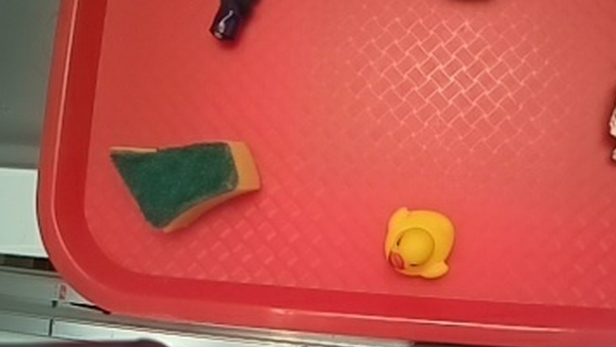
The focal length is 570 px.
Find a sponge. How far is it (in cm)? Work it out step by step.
Position in the image: (182, 182)
Endpoints: (128, 190), (259, 183)
Size in the image = √((259 - 128)² + (190 - 183)²) = 131 px
Real size ≈ 6.1 cm
Distance = focal length × real size / size in the image = 570 × 6.1 / 131 = 26.5 cm
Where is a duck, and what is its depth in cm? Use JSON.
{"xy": [416, 240], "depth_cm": 26.1}
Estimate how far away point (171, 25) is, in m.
0.30
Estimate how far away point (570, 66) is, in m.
0.29
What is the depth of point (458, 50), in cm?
29.1
